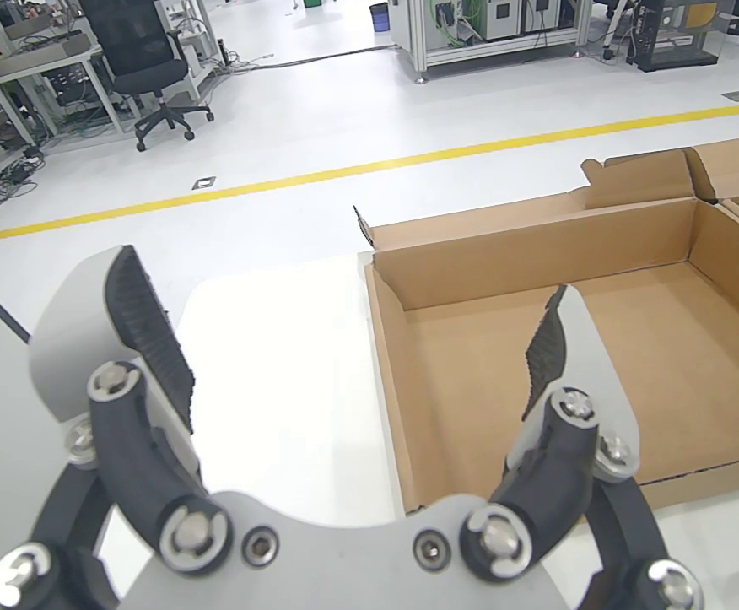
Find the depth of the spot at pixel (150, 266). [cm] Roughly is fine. Somewhere near 180 centimeters.
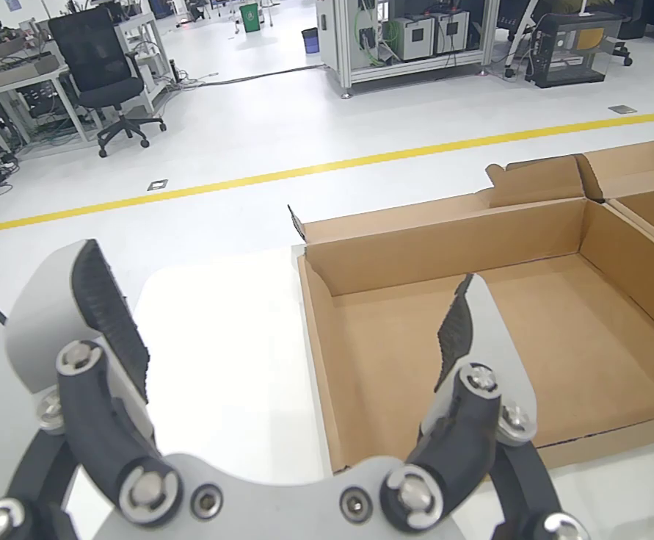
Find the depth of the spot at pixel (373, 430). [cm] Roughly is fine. Somewhere near 30 centimeters.
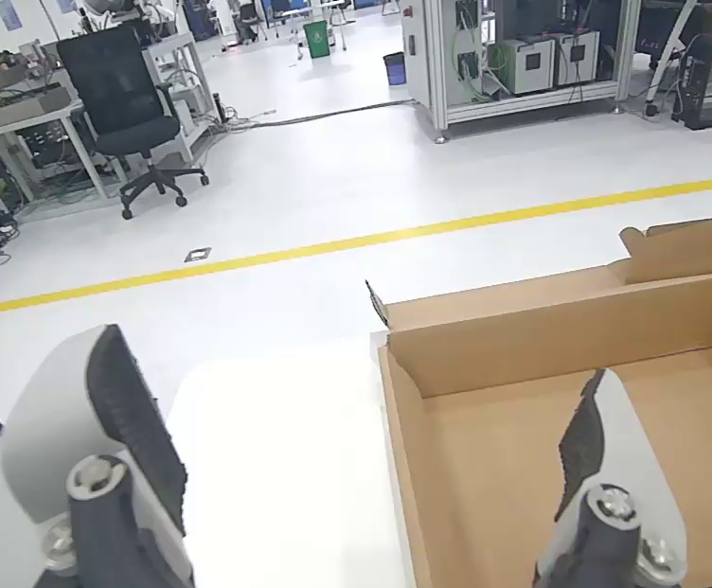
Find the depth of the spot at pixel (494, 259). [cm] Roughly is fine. Somewhere near 192 centimeters.
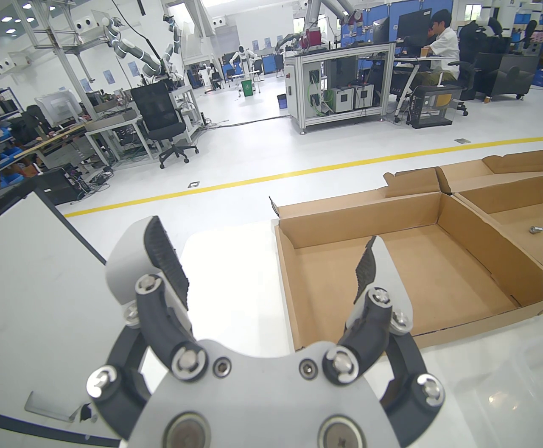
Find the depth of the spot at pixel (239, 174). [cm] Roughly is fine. Somewhere near 240 centimeters.
